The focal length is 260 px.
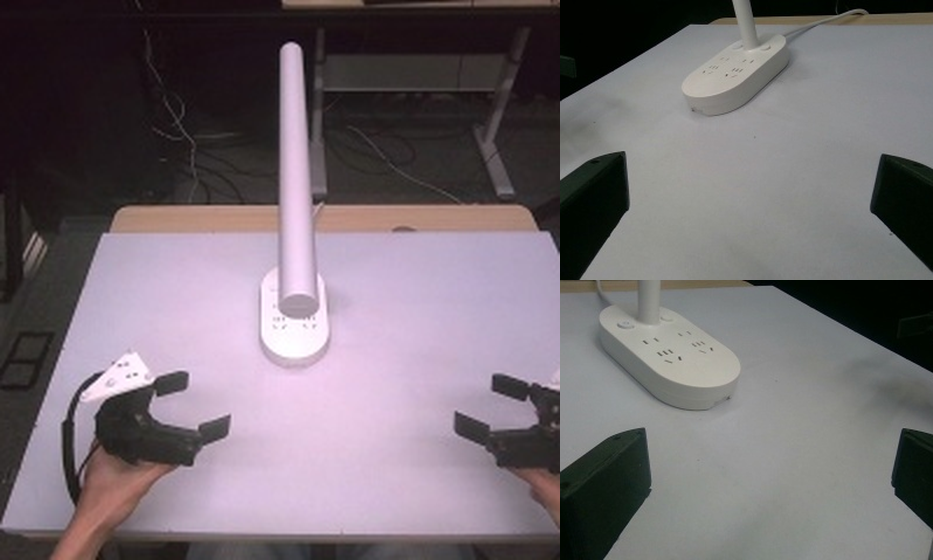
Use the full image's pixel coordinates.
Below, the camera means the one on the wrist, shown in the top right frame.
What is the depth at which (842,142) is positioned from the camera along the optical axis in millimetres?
238

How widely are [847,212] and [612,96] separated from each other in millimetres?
453

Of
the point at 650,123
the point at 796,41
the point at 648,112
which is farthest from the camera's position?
the point at 796,41

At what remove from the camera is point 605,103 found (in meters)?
0.448

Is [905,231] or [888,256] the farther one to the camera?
[888,256]

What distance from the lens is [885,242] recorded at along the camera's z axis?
168 mm

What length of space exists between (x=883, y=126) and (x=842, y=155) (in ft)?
0.165

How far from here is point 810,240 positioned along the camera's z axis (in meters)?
0.179

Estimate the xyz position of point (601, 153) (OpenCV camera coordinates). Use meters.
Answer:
(-0.196, 0.019, 0.326)

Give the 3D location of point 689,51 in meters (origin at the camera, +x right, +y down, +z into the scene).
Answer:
(-0.123, -0.189, 0.532)

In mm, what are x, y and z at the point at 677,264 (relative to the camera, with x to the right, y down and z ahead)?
(-52, 94, 188)

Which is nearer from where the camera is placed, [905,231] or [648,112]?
[905,231]

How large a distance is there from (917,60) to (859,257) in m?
0.241

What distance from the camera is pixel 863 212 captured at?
0.186 m

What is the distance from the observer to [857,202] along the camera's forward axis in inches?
7.58

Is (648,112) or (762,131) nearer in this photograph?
(762,131)

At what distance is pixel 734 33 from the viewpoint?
0.532m

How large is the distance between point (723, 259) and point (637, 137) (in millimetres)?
217

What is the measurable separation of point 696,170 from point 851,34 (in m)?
0.305

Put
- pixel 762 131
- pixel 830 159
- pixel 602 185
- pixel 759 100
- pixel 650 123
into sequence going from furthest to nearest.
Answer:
pixel 650 123 → pixel 759 100 → pixel 762 131 → pixel 830 159 → pixel 602 185

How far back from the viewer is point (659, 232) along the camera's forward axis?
21.3 centimetres

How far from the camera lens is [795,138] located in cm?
25.6

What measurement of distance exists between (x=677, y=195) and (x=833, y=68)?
0.244 metres
